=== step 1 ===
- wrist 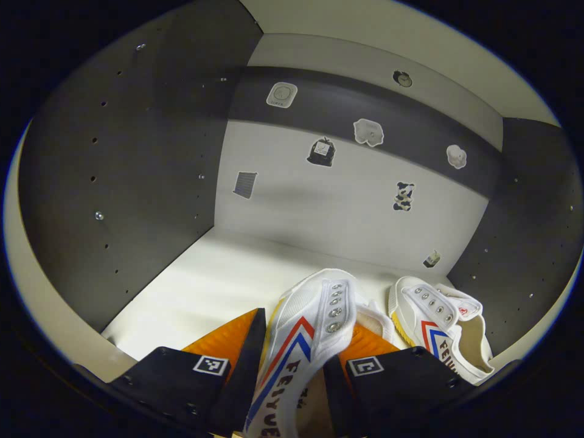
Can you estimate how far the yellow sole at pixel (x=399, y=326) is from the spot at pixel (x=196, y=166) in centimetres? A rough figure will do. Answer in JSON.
{"estimate_cm": 36}

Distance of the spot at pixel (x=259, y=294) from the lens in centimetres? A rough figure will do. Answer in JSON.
{"estimate_cm": 22}

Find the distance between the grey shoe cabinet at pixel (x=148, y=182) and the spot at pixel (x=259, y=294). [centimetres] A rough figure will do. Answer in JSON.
{"estimate_cm": 19}

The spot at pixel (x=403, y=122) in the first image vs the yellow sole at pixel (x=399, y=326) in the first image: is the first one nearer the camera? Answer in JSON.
{"estimate": false}

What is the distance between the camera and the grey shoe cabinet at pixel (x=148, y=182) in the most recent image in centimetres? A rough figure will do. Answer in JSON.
{"estimate_cm": 15}

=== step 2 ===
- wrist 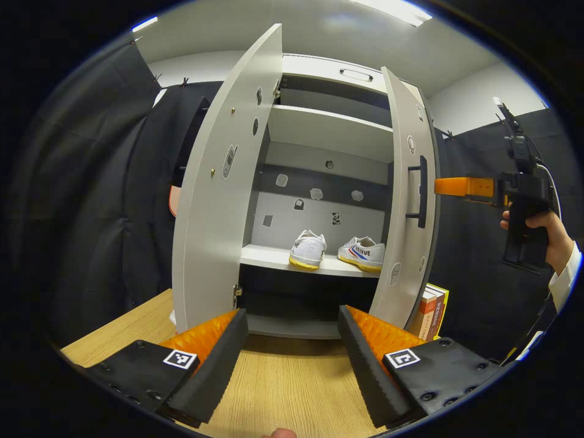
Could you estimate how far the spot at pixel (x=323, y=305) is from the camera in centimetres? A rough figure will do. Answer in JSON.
{"estimate_cm": 66}

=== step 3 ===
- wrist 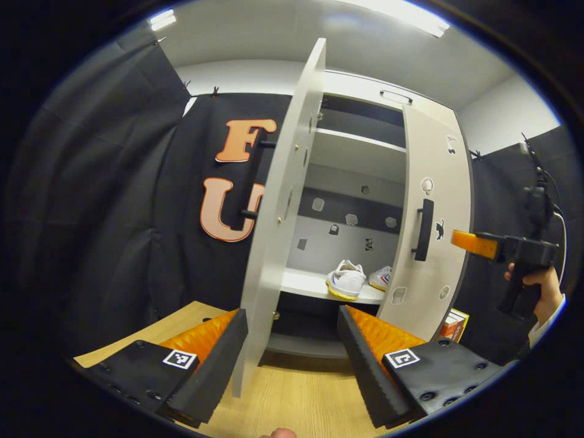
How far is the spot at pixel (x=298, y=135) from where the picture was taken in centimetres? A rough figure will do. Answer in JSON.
{"estimate_cm": 22}

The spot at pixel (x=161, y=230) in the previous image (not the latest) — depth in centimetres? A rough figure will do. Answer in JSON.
{"estimate_cm": 83}

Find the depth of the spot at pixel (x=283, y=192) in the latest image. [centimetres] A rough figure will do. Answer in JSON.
{"estimate_cm": 21}

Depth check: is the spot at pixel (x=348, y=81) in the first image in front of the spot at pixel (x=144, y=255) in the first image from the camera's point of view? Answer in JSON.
{"estimate": false}

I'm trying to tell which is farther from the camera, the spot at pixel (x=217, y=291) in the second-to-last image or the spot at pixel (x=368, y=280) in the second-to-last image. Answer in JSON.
{"estimate": "spot at pixel (x=368, y=280) in the second-to-last image"}

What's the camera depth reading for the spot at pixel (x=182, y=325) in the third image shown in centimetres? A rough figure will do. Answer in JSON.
{"estimate_cm": 58}

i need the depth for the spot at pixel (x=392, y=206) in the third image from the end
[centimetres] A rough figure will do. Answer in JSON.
{"estimate_cm": 29}

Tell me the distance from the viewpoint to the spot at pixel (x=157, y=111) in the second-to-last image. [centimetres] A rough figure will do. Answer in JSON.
{"estimate_cm": 75}

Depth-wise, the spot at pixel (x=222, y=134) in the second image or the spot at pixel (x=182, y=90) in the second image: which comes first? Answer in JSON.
{"estimate": "spot at pixel (x=222, y=134) in the second image"}

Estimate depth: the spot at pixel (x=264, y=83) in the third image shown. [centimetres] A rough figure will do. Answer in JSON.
{"estimate_cm": 107}

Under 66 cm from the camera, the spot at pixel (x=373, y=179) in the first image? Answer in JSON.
{"estimate": true}

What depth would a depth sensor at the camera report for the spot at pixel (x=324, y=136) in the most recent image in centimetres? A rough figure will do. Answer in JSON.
{"estimate_cm": 51}

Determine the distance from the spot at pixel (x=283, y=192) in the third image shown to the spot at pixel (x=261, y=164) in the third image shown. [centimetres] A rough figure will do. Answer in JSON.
{"estimate_cm": 75}

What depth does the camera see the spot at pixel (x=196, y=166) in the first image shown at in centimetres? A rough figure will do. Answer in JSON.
{"estimate_cm": 24}

